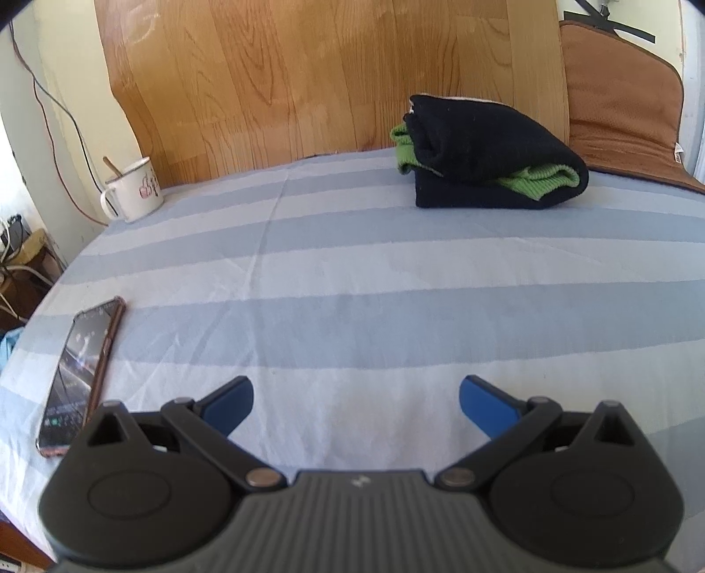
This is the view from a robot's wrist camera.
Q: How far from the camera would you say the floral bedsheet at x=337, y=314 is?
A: I can't find the floral bedsheet in this picture.
Q: How far away does point x=186, y=533 sit from the point where this was shot?
A: Roughly 1.6 inches.
